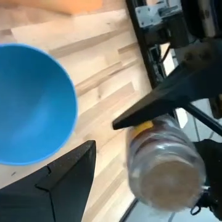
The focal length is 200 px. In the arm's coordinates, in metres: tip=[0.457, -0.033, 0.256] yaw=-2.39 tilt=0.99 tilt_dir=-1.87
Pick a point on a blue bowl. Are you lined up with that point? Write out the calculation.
Blue bowl: pixel (13, 103)
Where the gripper would land, going straight down: (149, 147)
Error right in the picture: about 0.030 m, ignoring height (the point only appears left of the landing spot because of the viewpoint)
Error up in the picture: about 0.048 m
Picture right, in the arm's axes = (cos(yaw), sin(yaw)) = (cos(-2.39), sin(-2.39)) = (-0.731, -0.683)
Picture up, in the arm's axes = (-sin(yaw), cos(yaw)) = (0.683, -0.731)
Move = error right * picture right + error up * picture up = 0.030 * (-0.731, -0.683) + 0.048 * (0.683, -0.731) = (0.011, -0.056) m
New position = tip + move = (0.457, -0.033) + (0.011, -0.056) = (0.468, -0.089) m
Length of the move = sqrt(0.011^2 + (-0.056)^2) = 0.057 m
Lined up (within 0.02 m)? 0.057 >= 0.02, so no
